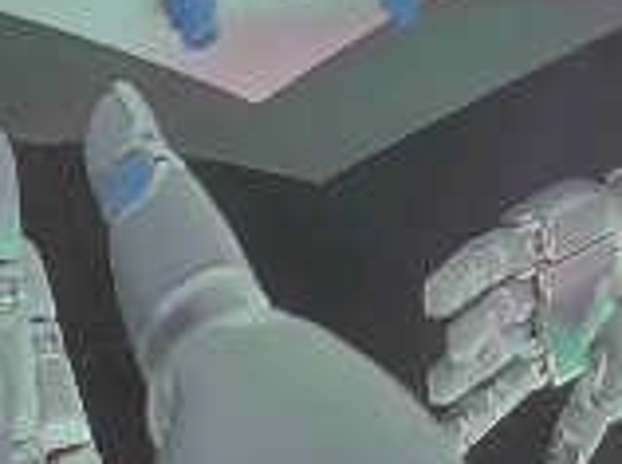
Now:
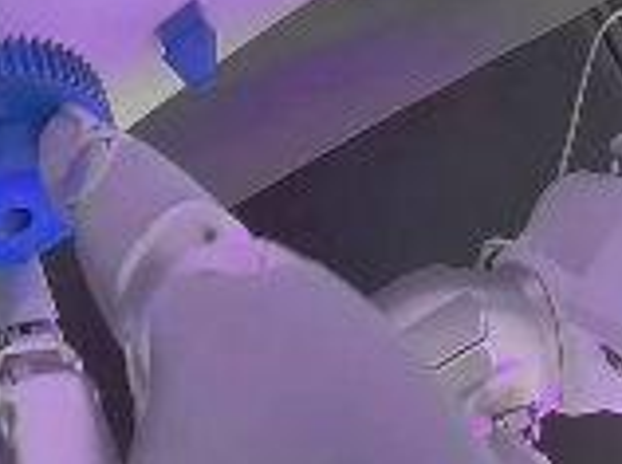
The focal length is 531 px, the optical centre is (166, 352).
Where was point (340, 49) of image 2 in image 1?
[485, 13]
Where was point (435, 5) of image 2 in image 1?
out of view
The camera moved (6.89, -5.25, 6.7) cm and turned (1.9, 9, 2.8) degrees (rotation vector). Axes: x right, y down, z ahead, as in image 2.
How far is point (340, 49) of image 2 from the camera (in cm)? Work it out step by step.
In image 1: (485, 13)
Lens distortion: too large to triangulate
Depth by eye ~ 30.6 cm
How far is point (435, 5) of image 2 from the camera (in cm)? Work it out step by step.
In image 1: out of view, so can't triangulate
Depth by eye ~ 29.0 cm
